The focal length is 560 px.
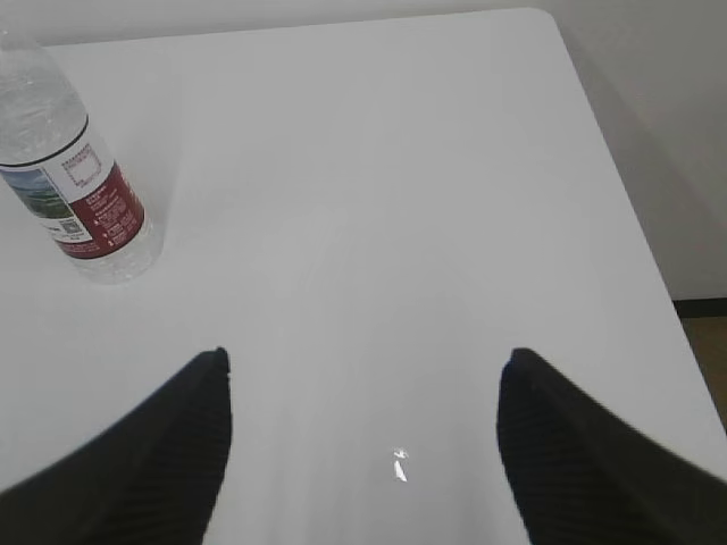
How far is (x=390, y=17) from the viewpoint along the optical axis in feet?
2.072

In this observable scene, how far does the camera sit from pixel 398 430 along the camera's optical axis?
337 millimetres

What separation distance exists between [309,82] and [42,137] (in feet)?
0.950

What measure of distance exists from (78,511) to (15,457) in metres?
0.343

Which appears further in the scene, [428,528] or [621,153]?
[621,153]

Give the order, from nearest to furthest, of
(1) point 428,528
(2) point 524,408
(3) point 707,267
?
(2) point 524,408, (1) point 428,528, (3) point 707,267

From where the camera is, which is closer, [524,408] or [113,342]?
[524,408]

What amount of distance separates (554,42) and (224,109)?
1.111 ft

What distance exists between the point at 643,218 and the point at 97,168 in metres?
0.817

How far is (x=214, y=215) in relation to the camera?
1.491 feet

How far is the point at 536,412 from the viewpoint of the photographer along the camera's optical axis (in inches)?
3.82

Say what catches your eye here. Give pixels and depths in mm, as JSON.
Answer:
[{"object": "bottle", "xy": [67, 170], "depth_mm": 334}]

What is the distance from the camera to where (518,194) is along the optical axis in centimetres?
44.9

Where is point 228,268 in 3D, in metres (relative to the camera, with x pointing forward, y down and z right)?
(0.421, 0.012, -0.103)

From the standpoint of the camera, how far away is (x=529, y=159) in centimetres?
47.2

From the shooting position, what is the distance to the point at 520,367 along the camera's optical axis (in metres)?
0.105

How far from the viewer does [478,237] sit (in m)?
0.424

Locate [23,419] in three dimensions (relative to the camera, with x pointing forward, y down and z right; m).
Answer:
(0.356, 0.106, -0.217)
